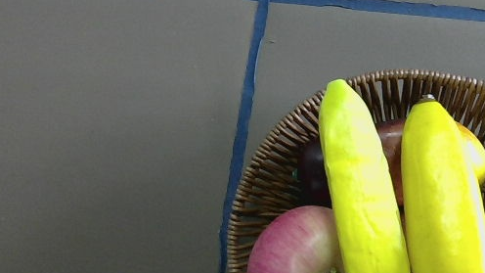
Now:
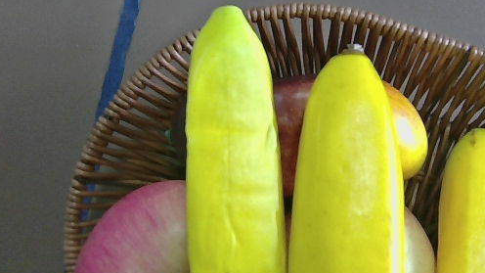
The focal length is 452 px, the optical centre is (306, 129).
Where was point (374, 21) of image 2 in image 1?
[436, 76]
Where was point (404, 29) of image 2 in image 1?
[459, 80]
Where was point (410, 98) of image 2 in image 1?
[468, 128]
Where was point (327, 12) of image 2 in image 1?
[401, 74]
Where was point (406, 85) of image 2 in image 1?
[464, 119]
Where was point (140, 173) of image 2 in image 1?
[272, 207]
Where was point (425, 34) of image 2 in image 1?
[475, 81]
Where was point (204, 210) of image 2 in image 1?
[349, 214]
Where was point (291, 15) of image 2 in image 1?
[376, 79]
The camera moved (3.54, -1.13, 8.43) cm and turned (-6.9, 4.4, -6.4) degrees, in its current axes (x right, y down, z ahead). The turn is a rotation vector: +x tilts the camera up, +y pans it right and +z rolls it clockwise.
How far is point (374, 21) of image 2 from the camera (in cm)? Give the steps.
In image 1: (436, 76)
Lens distortion: small
Corrected for the turn = (436, 76) rotated by (6.9, -4.4, 6.4) degrees = (409, 35)
Shift in x = 409 - 374 = 35 px
Pixels from centre = 409 - 306 = 103 px
Depth = (focal length * move right - pixels from centre * move ahead) / shift = (452 * 3.54 - 103 * 8.43) / 35 = (1600.08 - 868.29) / 35 = 731.79 / 35 = 20.9 cm
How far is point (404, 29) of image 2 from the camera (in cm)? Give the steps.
In image 1: (459, 80)
Lens distortion: small
Corrected for the turn = (459, 80) rotated by (6.9, -4.4, 6.4) degrees = (431, 41)
Shift in x = 431 - 404 = 27 px
Pixels from centre = 431 - 306 = 125 px
Depth = (focal length * move right - pixels from centre * move ahead) / shift = (452 * 3.54 - 125 * 8.43) / 27 = (1600.08 - 1053.75) / 27 = 546.33 / 27 = 20.2 cm
